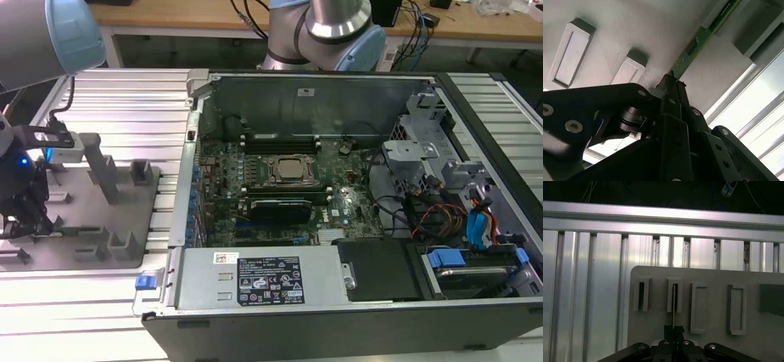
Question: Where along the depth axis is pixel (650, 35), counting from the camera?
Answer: 15.8 cm

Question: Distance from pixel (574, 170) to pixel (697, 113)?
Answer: 8.4 cm

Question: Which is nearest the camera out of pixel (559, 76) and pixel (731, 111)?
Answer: pixel (559, 76)

